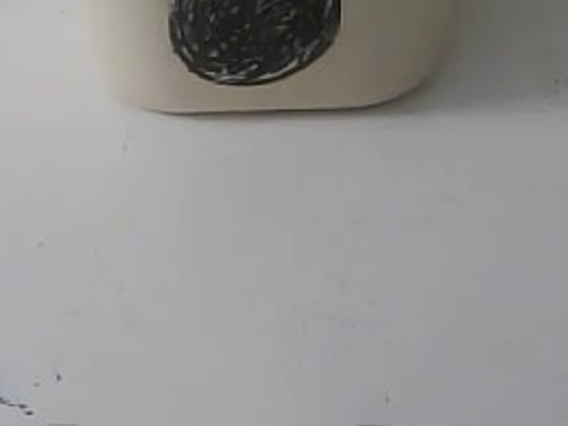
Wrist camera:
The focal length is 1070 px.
(1) Which has more distance from the camera: the surface at column 427, row 123 or the surface at column 68, row 400? Answer in JSON.
Solution: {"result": "surface at column 427, row 123"}
(2) what's the real distance the surface at column 68, row 400 to the surface at column 108, row 339
Use centimeters. Answer in JSON.
Solution: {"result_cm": 2.8}
(3) what's the real distance the surface at column 300, row 51 to the surface at column 112, row 132
Use centimeters. Answer in JSON.
Solution: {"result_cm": 8.7}
(4) Which sits closer to the camera, the surface at column 5, row 16 or the surface at column 108, row 339, in this frame? Answer in JSON.
Solution: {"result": "surface at column 108, row 339"}
(5) The surface at column 296, row 79 is how far from the surface at column 5, row 16 in centimeters? Answer in JSON.
Solution: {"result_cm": 17.5}
(6) depth from camera for the surface at column 296, row 79
Use centimeters. Answer in JSON.
Solution: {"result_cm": 43.9}
